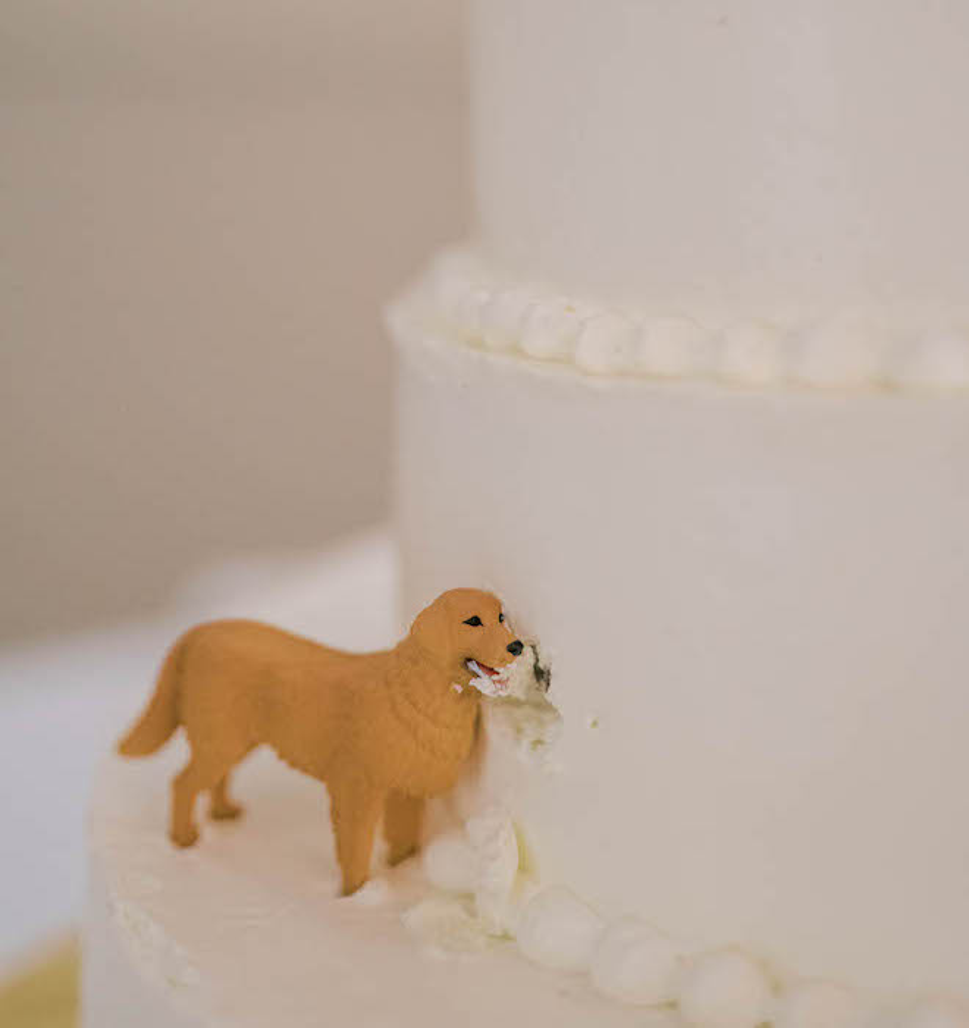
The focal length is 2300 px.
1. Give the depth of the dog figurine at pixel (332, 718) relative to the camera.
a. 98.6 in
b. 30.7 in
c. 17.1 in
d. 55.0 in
c
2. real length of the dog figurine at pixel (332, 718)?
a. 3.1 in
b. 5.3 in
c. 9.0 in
a
